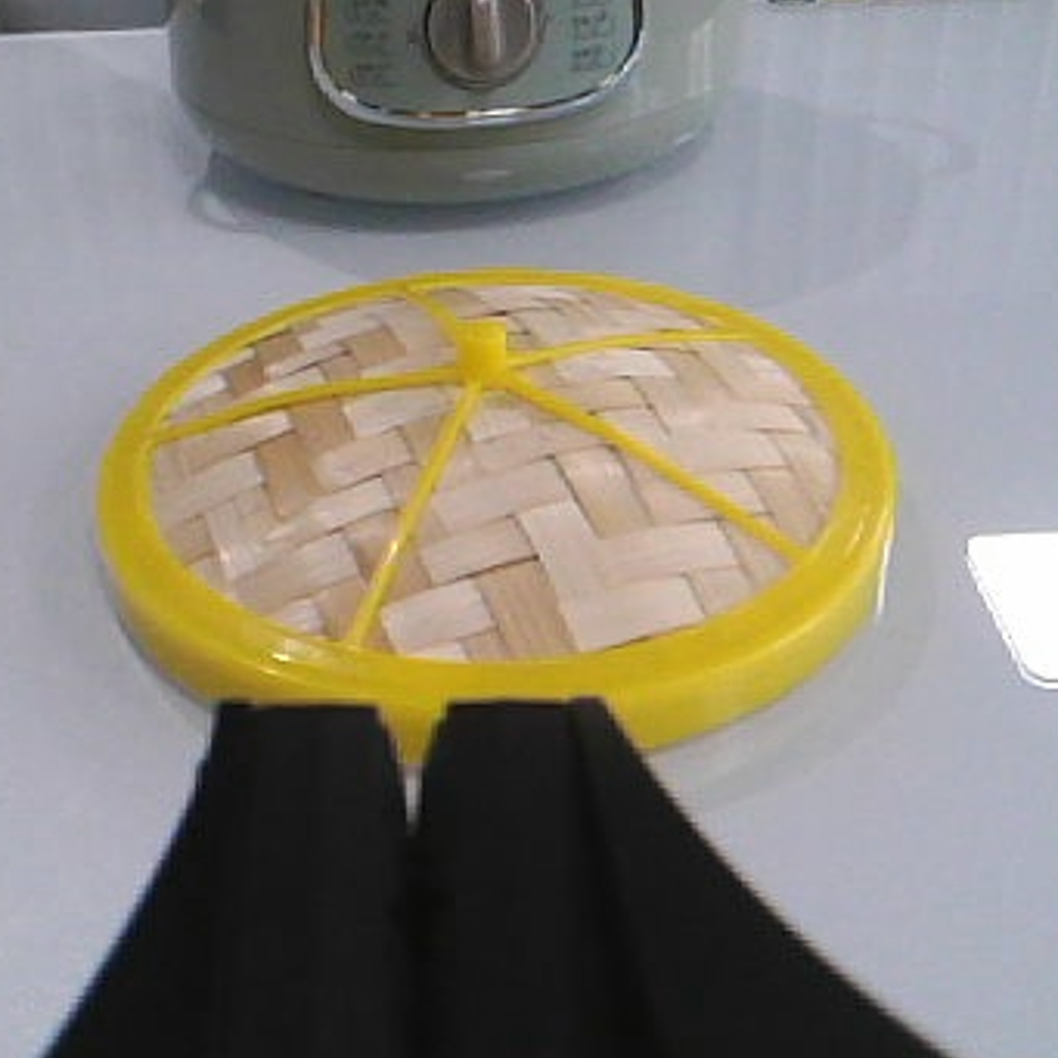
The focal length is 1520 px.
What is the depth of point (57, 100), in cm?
75.9
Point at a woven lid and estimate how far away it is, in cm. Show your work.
Location: (423, 494)
Edges: (104, 531), (892, 491)
Size in pixels = sqrt((892 - 104)^2 + (531 - 491)^2) = 789 px
True size ≈ 20.6 cm
Distance = focal length * true size / size in pixels = 1520 * 20.6 / 789 = 39.7 cm
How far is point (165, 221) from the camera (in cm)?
62.4
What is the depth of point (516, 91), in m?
0.556
